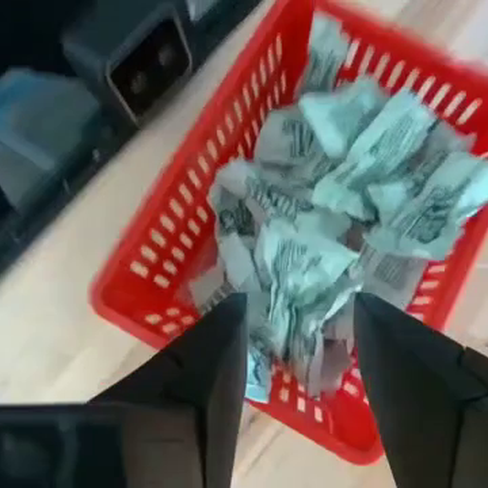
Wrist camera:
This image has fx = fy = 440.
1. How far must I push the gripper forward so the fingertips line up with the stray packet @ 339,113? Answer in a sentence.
It's 0.080 m.
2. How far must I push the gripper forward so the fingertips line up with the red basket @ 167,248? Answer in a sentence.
It's 0.073 m.
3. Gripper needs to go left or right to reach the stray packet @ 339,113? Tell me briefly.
Right, no doubt.
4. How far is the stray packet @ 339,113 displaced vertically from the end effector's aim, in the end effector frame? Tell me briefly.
A correction of 0.042 m up.
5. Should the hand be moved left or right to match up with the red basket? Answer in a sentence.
Pretty sure it's left.
